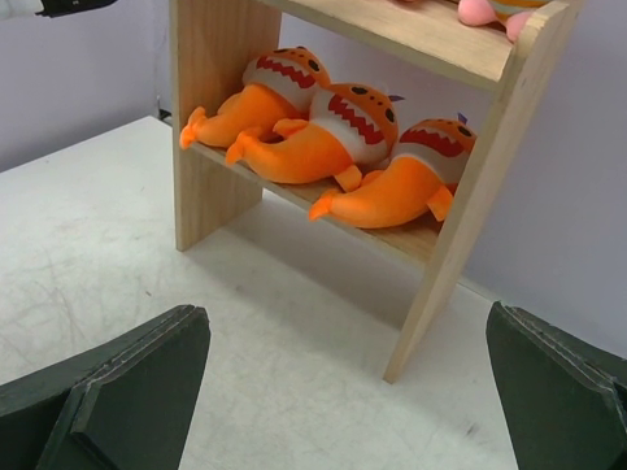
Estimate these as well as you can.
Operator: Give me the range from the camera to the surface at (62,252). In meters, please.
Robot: 0.785 meters, roughly.
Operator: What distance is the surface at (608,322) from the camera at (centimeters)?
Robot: The camera is 77.1 centimeters from the surface at (608,322).
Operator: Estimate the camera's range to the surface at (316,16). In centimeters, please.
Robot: The surface at (316,16) sits about 48.9 centimeters away.
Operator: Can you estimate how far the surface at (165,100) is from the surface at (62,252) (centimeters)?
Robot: That's roughly 49.0 centimeters.
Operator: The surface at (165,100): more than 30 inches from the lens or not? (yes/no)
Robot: yes
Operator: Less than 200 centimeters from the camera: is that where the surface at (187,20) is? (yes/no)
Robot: yes
